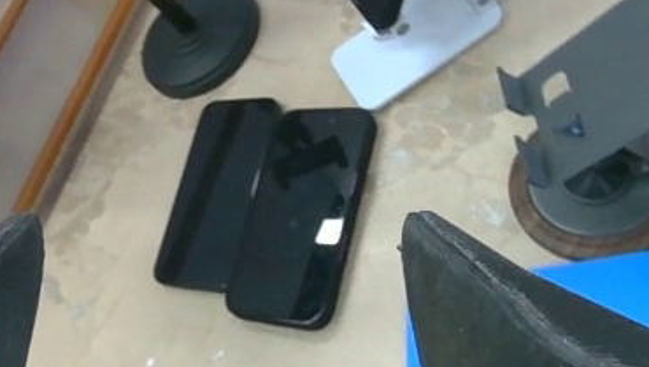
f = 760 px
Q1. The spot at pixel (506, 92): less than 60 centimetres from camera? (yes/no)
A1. yes

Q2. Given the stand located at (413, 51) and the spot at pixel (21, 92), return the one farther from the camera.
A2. the spot at pixel (21, 92)

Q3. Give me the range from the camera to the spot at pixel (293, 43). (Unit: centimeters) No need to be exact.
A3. 58 centimetres

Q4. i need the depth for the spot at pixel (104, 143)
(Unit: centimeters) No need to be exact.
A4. 63 centimetres

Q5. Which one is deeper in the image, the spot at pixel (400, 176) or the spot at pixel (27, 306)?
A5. the spot at pixel (400, 176)

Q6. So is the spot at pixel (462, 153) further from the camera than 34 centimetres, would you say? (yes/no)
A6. yes

